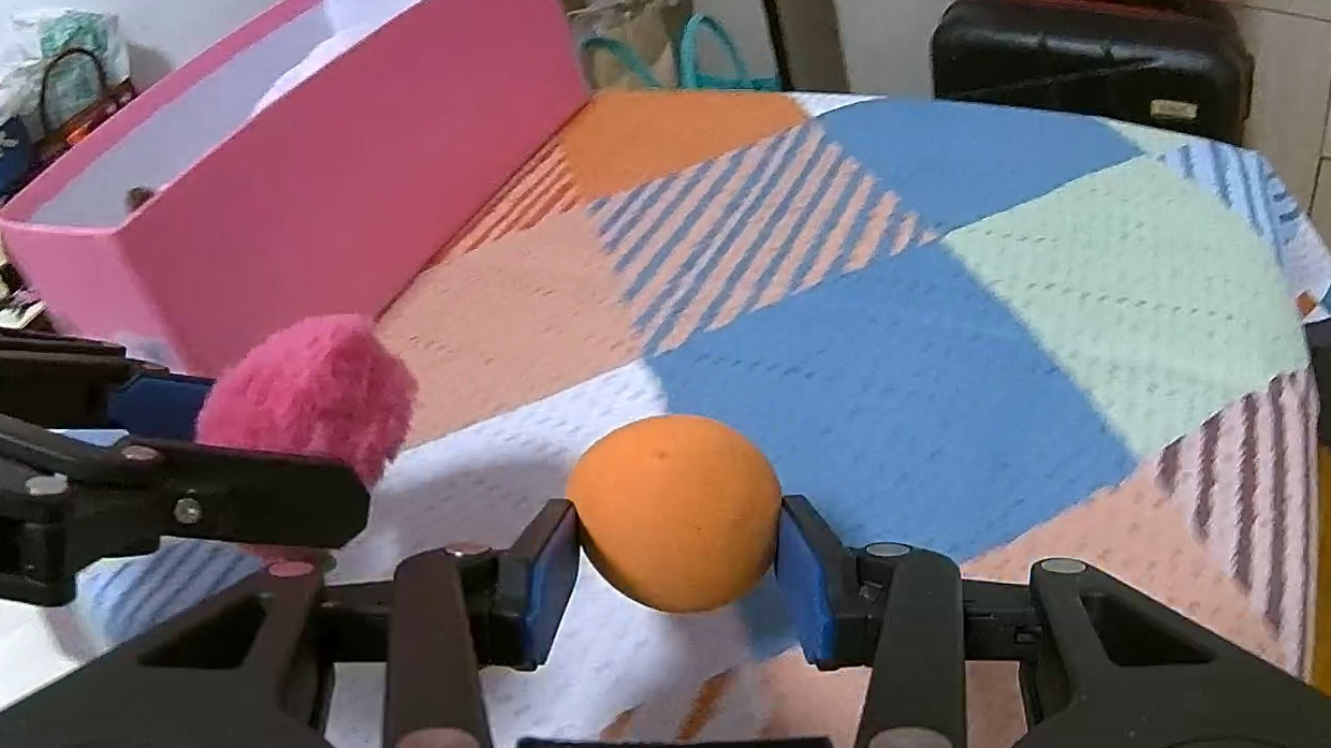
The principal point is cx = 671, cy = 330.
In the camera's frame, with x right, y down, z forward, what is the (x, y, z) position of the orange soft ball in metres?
(0.000, 0.024, 0.120)
